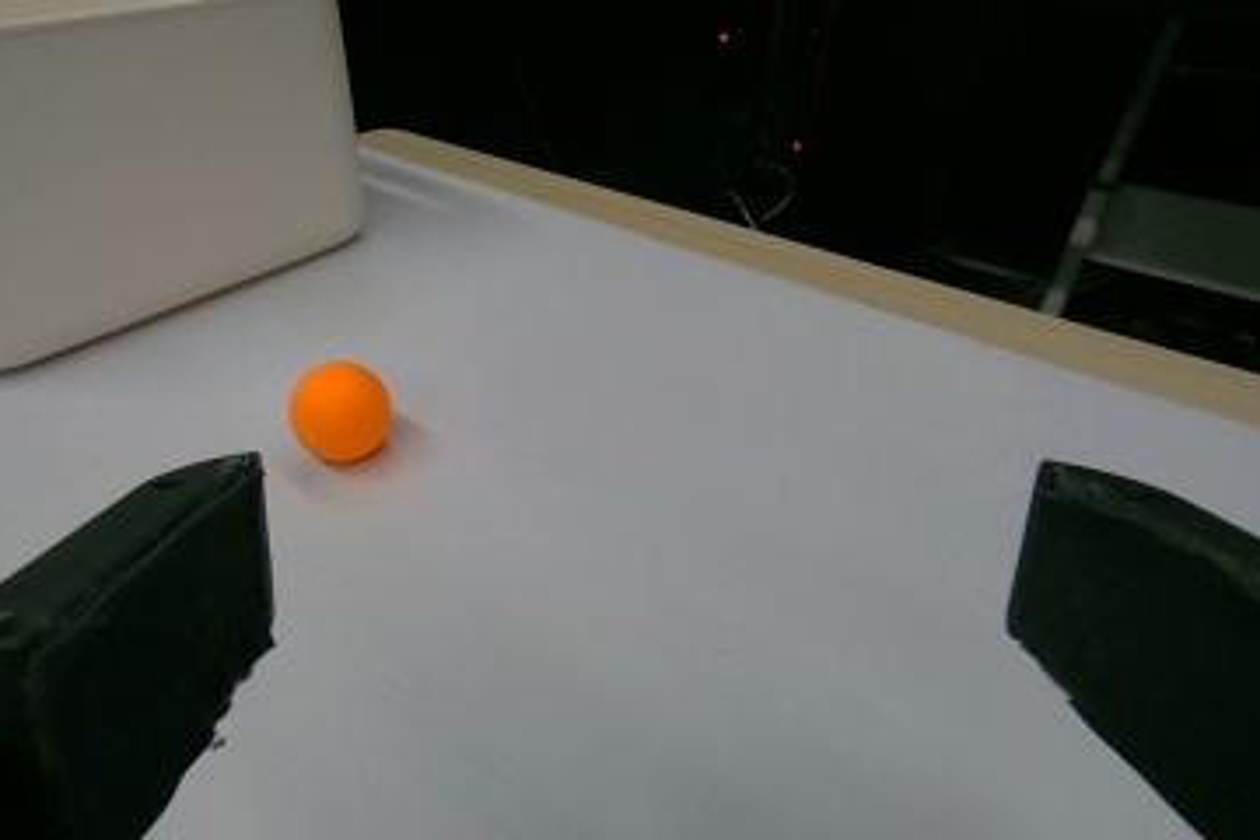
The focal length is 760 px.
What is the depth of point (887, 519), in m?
0.274
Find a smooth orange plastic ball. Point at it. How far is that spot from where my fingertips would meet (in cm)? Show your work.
Where the fingertips would meet: pixel (622, 464), depth ~ 11.2 cm
Smooth orange plastic ball: pixel (337, 393), depth ~ 29.0 cm
Forward = object depth - fingertip depth = 29.0 - 11.2 = 17.8 cm
Right of the fingertips ~ -9.4 cm
Down from the fingertips ~ -1.6 cm
Distance = sqrt(forward**2 + right**2 + down**2) = sqrt(17.8**2 + (-9.4)**2 + (-1.6)**2) = 20.2 cm
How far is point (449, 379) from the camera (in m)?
0.355
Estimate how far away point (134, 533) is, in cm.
6.0
